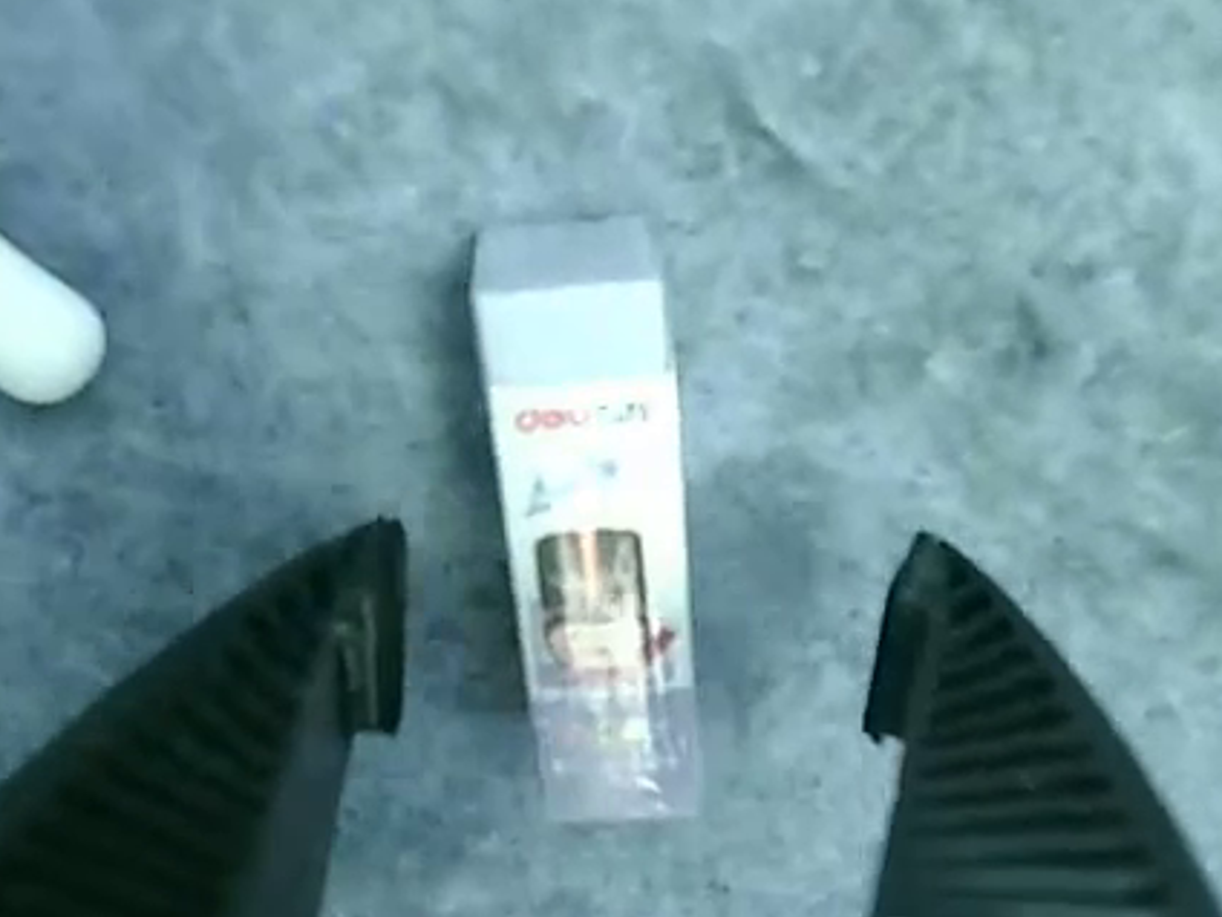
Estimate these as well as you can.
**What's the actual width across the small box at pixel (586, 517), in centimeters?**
1.7 centimeters

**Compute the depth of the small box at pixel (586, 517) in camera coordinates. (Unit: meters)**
0.120 meters

